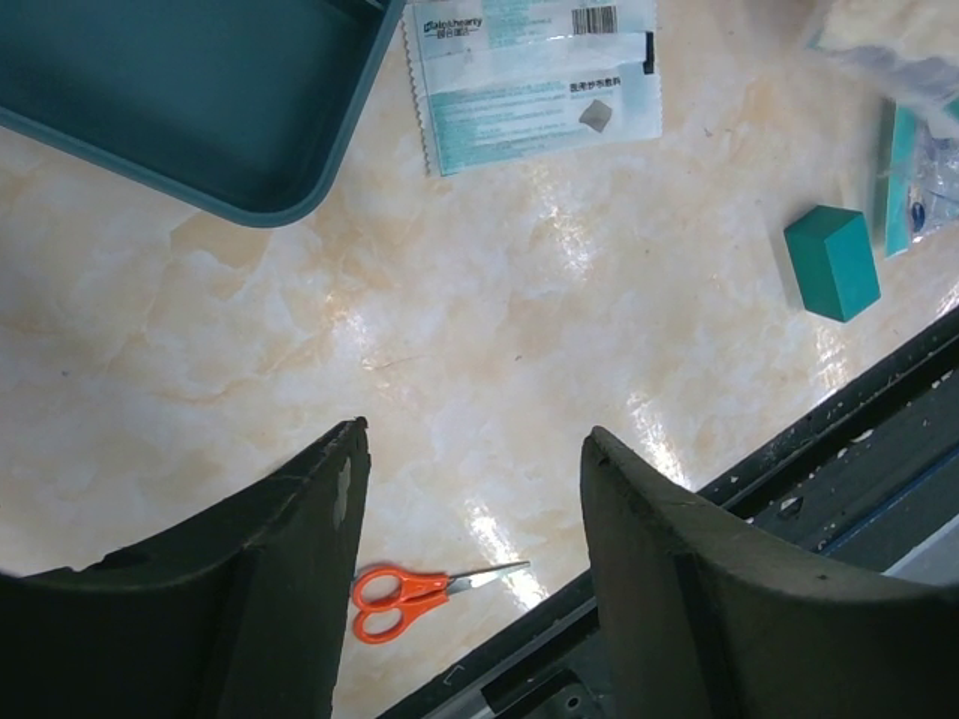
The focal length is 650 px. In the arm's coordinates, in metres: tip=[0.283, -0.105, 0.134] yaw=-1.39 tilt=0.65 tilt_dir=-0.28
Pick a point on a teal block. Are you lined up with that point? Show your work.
Teal block: pixel (826, 238)
Where the gripper would land if it went straight down: (371, 322)
Offset right in the picture ~ 0.209 m
Offset up in the picture ~ 0.029 m
Picture right, in the arm's axes = (cos(yaw), sin(yaw)) = (cos(-1.39), sin(-1.39)) = (0.180, -0.984)
Picture up, in the arm's axes = (-sin(yaw), cos(yaw)) = (0.984, 0.180)
Move = offset right * picture right + offset up * picture up = 0.209 * (0.180, -0.984) + 0.029 * (0.984, 0.180) = (0.066, -0.200) m
New position = tip + move = (0.283, -0.105) + (0.066, -0.200) = (0.349, -0.305) m
Distance to move = sqrt(0.066**2 + (-0.200)**2) = 0.211 m
Lined up (within 0.02 m)? 0.211 >= 0.02, so no
